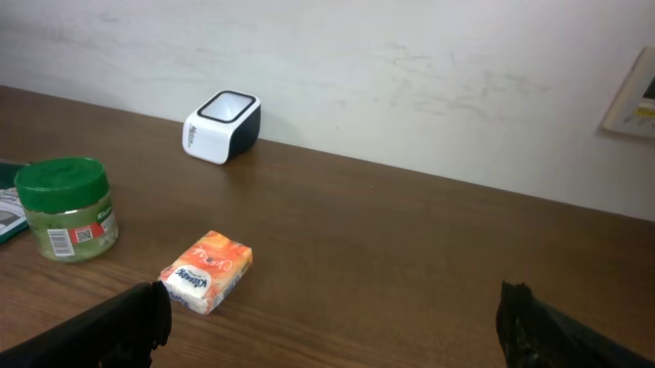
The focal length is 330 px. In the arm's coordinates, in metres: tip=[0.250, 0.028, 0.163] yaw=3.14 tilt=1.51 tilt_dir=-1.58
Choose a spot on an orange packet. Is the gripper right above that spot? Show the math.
Orange packet: pixel (201, 277)
Where the gripper would land: below the picture
Gap right in the picture ≈ -0.091 m
Gap up in the picture ≈ 0.151 m
Picture right, in the arm's axes = (cos(yaw), sin(yaw)) = (cos(3.14), sin(3.14)) = (-1.000, 0.002)
Picture up, in the arm's axes = (-sin(yaw), cos(yaw)) = (-0.002, -1.000)
Move = gap right · picture right + gap up · picture up = -0.091 · (-1.000, 0.002) + 0.151 · (-0.002, -1.000) = (0.091, -0.151) m
New position = tip + move = (0.250, 0.028) + (0.091, -0.151) = (0.341, -0.123) m
Distance to move = √(0.091² + (-0.151)²) = 0.176 m
Lined up (within 0.02 m)? 0.176 ≥ 0.02, so no
